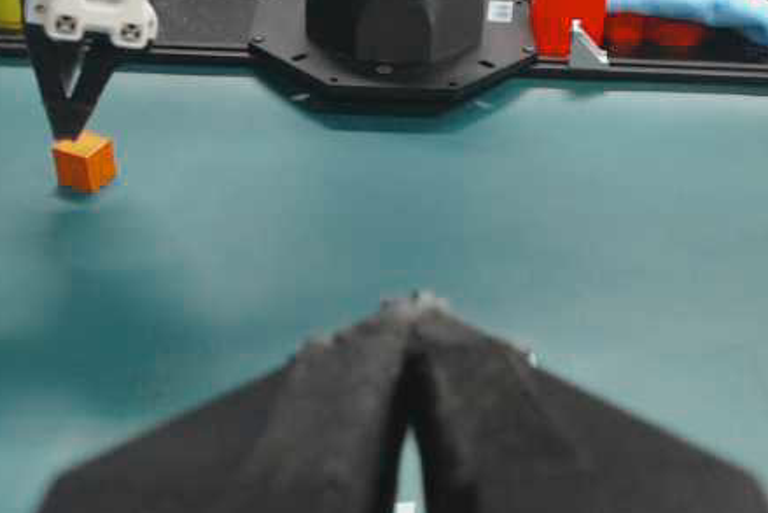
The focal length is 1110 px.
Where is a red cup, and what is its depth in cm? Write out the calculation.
Position in the image: (569, 0)
Edge pixels: (532, 4), (606, 4)
Apparent size = 606 − 532 = 74 px
True size ≈ 5.3 cm
Distance from the camera = focal length × true size / apparent size = 1110 × 5.3 / 74 = 79.5 cm
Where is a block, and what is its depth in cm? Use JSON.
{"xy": [84, 163], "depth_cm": 64.5}
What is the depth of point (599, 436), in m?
0.076
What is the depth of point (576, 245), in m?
0.630
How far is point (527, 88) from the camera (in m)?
0.780
